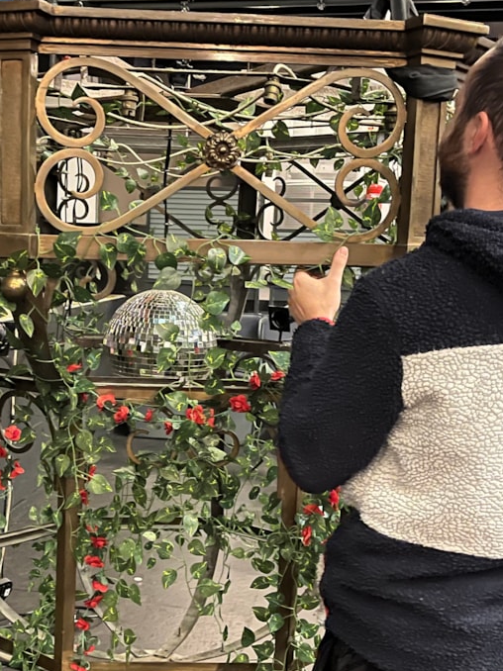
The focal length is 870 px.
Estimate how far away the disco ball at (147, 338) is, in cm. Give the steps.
Endpoints: (104, 337), (216, 337)
Physical size ~ 23.1 cm
Apparent size = 216 - 104 = 112 px
Depth = focal length * physical size / apparent size = 870 * 23.1 / 112 = 179.4 cm
